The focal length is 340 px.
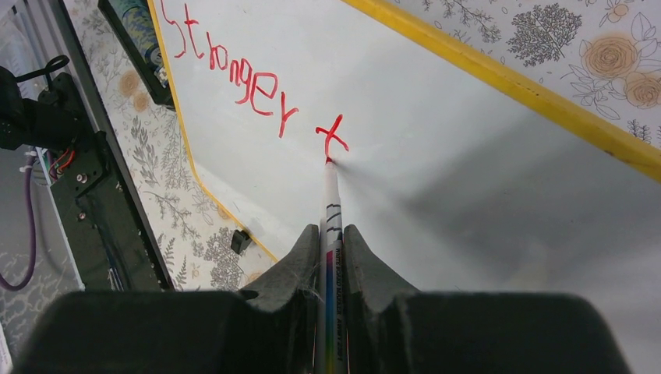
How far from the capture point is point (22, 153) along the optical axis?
0.542 m

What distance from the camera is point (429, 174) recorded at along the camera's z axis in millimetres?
147

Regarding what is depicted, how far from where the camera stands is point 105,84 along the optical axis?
1.648 ft

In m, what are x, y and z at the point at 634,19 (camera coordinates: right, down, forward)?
(0.264, -0.150, 0.293)

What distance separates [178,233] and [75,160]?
0.715ft

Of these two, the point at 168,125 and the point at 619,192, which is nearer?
the point at 619,192

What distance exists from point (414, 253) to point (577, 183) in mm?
95

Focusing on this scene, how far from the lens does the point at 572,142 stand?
100 mm

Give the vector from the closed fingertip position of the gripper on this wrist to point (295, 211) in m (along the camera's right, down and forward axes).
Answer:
(-0.028, -0.003, 0.108)

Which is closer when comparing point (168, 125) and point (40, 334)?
point (40, 334)

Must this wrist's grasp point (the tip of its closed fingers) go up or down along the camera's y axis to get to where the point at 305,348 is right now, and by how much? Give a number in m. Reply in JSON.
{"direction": "down", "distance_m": 0.018}

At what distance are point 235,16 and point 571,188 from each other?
0.175 m

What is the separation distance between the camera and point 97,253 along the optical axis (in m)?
0.463

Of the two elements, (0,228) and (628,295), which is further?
(0,228)

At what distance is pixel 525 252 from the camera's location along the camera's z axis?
134mm

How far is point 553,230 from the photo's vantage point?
0.121 metres

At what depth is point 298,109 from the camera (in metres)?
0.186

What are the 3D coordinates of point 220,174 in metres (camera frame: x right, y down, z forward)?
(-0.109, -0.015, 0.325)

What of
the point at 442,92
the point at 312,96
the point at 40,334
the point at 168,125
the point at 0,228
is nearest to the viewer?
the point at 40,334

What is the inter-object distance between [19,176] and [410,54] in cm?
67.6

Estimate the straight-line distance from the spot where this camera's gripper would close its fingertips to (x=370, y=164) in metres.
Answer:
0.042

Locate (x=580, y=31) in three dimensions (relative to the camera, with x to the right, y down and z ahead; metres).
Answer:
(0.226, -0.146, 0.306)

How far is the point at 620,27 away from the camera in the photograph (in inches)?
11.65

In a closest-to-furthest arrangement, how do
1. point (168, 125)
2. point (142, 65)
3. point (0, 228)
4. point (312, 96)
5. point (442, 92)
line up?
point (442, 92) < point (312, 96) < point (142, 65) < point (168, 125) < point (0, 228)

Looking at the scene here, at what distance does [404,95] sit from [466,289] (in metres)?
0.106

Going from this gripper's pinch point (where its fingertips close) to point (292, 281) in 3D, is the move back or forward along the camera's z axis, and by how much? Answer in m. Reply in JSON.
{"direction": "back", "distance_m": 0.065}

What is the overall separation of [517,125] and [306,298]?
0.283ft
